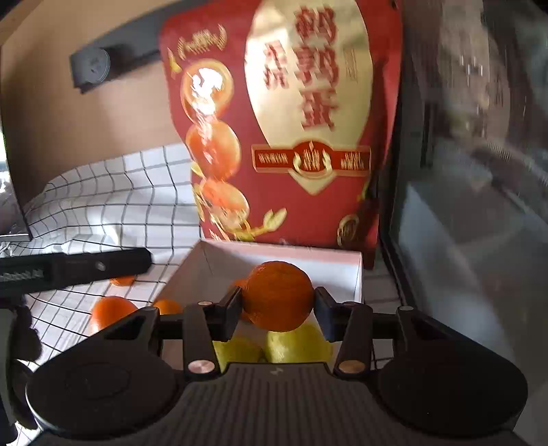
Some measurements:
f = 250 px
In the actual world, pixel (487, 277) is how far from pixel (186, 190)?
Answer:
422 millimetres
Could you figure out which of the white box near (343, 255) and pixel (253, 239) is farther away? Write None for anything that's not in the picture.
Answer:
pixel (253, 239)
